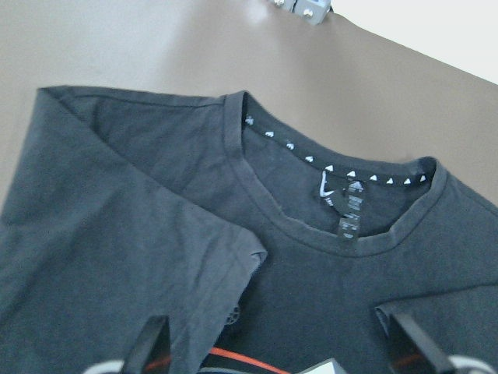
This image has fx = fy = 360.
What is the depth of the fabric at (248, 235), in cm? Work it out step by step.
True size ≈ 20.4 cm
Opposite edges: (248, 356), (250, 93)
Size in pixels = √((250 − 248)² + (356 − 93)²) = 263 px
Depth = focal length × true size / size in pixels = 360 × 20.4 / 263 = 27.9 cm
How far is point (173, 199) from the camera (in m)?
0.264
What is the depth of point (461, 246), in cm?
32.0
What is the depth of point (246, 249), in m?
0.259
